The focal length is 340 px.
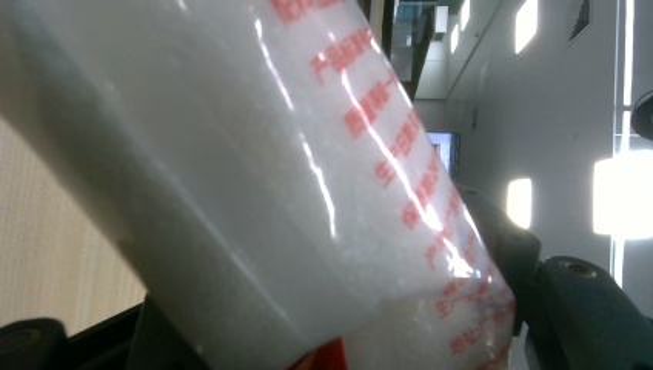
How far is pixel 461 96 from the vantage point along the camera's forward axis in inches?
127.39

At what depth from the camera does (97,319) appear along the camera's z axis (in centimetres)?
22.4

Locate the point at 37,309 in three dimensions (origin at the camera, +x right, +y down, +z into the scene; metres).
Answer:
(-0.157, 0.068, 0.182)

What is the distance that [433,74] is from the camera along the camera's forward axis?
10.633ft

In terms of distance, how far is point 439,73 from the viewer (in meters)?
3.234

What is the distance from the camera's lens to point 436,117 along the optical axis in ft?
10.590

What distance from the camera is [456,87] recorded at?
3239mm

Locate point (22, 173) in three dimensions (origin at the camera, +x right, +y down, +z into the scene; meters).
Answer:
(-0.152, -0.006, 0.167)

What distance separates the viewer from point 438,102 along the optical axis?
323.5 cm

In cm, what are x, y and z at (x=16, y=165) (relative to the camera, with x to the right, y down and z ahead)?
(-15.2, -0.9, 16.3)

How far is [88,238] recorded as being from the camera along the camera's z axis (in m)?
0.209

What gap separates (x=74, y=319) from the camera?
0.206 metres
